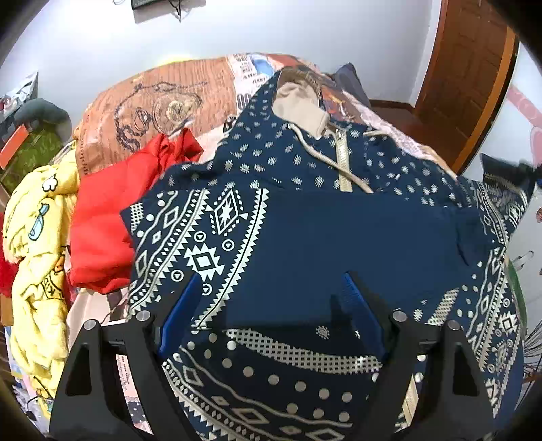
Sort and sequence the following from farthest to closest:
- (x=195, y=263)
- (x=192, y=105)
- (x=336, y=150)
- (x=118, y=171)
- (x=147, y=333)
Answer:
(x=192, y=105), (x=118, y=171), (x=336, y=150), (x=195, y=263), (x=147, y=333)

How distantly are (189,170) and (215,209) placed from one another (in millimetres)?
55

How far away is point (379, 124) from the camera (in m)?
0.368

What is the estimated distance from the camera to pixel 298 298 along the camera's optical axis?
0.485 ft

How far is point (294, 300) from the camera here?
0.147m

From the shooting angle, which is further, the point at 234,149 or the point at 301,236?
the point at 234,149

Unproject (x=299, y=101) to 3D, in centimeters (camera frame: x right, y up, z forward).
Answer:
(4.7, 19.2, 29.8)

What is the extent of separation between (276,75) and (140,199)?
0.323 m

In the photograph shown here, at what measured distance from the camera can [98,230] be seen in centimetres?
20.1

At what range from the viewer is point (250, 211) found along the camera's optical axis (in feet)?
0.632

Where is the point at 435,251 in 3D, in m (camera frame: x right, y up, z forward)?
(0.168, -0.032, 0.161)

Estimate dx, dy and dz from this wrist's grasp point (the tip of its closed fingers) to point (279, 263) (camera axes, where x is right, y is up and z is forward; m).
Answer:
(0.008, -0.001, 0.036)

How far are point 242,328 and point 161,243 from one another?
0.338ft

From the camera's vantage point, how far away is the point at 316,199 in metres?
0.196

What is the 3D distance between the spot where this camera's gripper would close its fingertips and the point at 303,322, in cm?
4.7

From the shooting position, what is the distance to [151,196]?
19.9 centimetres

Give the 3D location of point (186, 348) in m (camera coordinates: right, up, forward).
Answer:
(-0.068, -0.105, 0.136)

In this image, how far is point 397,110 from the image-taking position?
1.409 m

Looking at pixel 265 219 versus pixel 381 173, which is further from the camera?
pixel 381 173

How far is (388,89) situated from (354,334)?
183.4cm

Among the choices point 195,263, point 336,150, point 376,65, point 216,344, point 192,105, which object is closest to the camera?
point 216,344

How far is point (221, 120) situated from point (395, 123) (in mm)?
1493

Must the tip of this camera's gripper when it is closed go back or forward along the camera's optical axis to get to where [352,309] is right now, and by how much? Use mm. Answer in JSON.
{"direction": "back", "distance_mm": 39}

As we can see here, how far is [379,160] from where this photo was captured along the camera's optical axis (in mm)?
236

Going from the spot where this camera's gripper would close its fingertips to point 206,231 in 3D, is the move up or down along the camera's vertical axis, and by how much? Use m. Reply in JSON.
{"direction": "up", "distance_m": 0.025}

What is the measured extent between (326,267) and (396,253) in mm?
69

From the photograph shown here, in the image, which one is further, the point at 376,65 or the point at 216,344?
the point at 376,65
